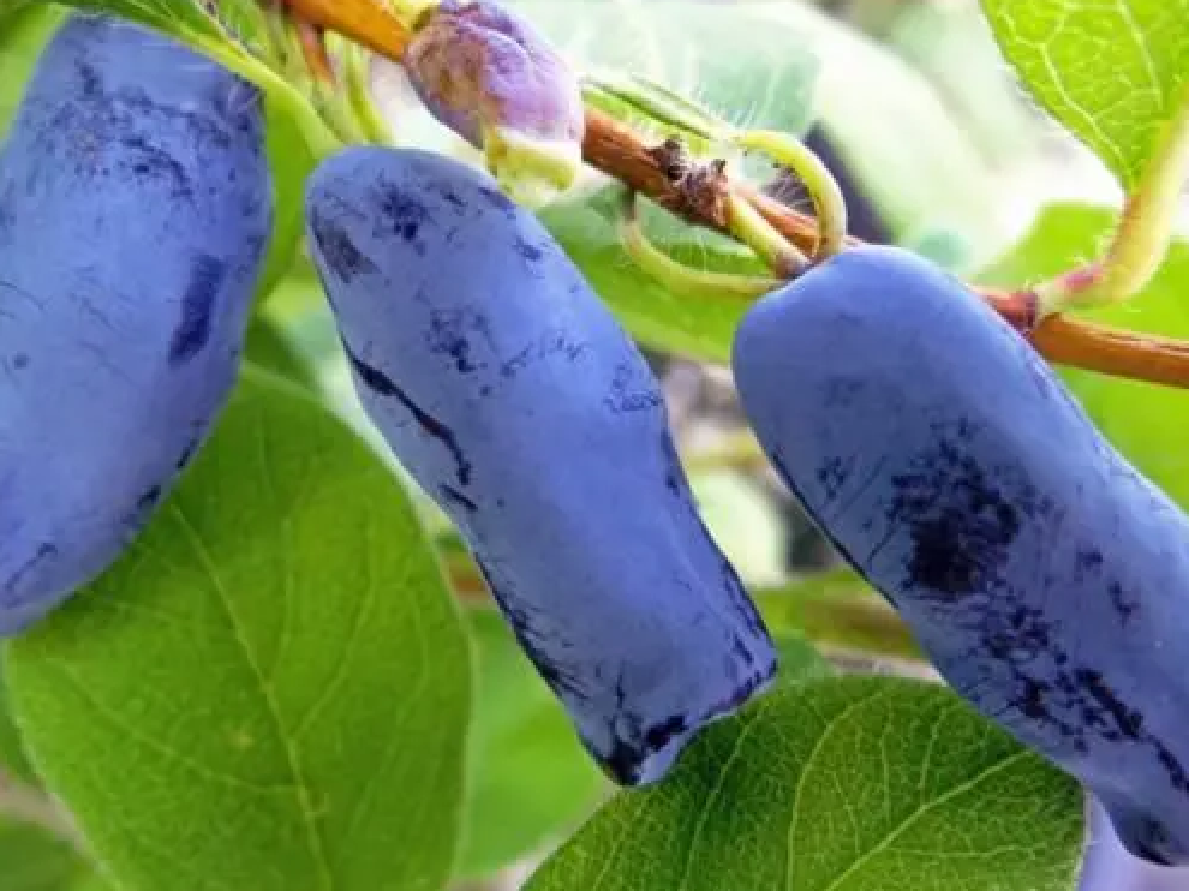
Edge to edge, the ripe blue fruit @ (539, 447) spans 0.9 centimeters.
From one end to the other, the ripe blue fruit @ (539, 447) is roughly 2.4 centimeters.
